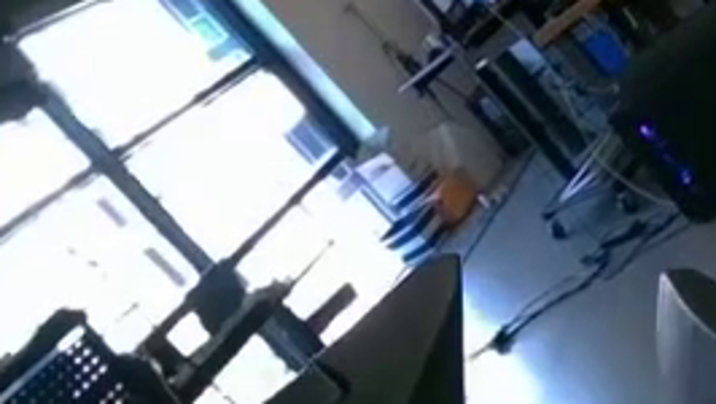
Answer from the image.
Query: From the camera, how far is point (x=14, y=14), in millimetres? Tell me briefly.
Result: Along the camera's viewing axis, point (x=14, y=14) is 4142 mm out.
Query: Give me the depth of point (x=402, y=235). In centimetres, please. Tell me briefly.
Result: The distance between the lens and point (x=402, y=235) is 444.9 cm.
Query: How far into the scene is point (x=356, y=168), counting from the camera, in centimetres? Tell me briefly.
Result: Looking through the camera, point (x=356, y=168) is about 457.9 cm away.
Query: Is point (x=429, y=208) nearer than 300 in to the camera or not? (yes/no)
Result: Yes.
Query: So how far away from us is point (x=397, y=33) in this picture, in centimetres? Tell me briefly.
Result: The depth of point (x=397, y=33) is 471.8 cm.
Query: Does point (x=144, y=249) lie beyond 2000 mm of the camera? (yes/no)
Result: Yes.
